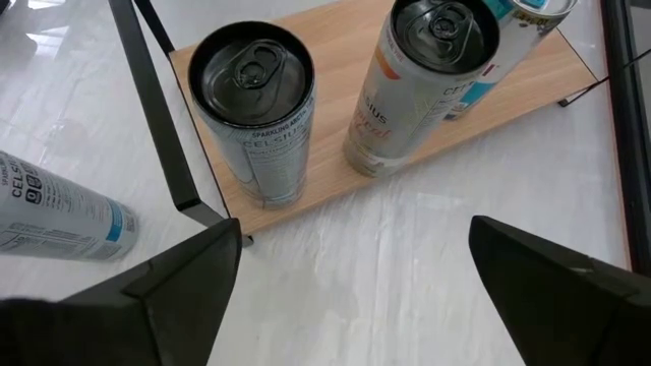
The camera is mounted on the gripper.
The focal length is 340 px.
Q1. Estimate the straight-line distance from the gripper tips to the can at (439, 35). [mm] Format: JSON
A1. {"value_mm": 112}

